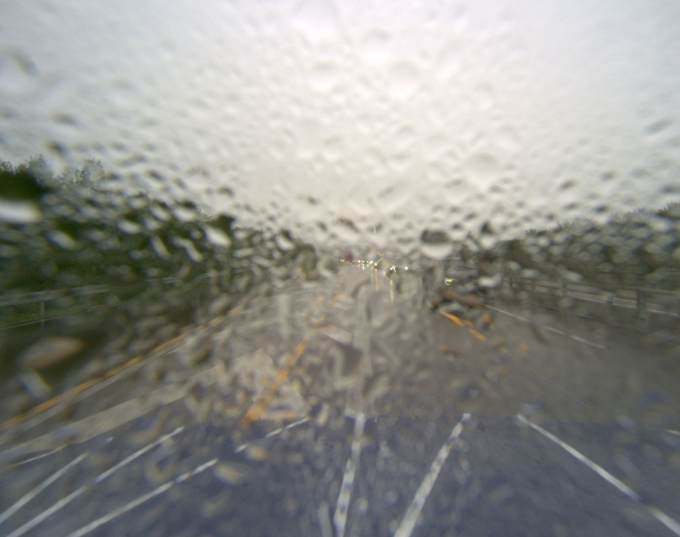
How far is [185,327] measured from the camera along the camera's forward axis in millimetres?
8552

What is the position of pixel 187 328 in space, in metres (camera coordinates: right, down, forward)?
(-3.91, 1.55, 8.34)

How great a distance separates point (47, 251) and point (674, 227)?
189 feet

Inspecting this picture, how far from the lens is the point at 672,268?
38.4 ft

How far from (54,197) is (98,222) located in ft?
11.1

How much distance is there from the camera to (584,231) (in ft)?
160

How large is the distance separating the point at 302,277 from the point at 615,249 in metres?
46.7

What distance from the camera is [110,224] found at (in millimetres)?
19976

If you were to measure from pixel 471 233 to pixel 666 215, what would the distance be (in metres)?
35.1

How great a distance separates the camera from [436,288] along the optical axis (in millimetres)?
10825

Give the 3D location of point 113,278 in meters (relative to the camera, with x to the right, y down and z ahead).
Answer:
(-12.28, 0.53, 17.85)

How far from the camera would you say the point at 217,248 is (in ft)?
128

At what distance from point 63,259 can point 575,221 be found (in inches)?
2657

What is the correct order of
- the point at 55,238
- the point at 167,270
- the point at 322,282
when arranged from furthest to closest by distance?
the point at 167,270, the point at 322,282, the point at 55,238

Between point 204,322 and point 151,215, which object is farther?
point 151,215

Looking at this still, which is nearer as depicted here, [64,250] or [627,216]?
[64,250]

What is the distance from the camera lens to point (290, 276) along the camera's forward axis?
33.4 meters

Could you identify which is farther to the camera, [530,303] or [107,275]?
[107,275]

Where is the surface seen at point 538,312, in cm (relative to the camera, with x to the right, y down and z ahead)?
(607, 134, 883)

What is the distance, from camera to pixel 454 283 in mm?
10314

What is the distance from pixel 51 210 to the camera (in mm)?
16672

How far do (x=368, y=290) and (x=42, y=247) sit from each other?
14983 millimetres

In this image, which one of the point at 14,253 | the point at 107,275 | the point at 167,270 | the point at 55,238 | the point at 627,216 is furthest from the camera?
the point at 627,216
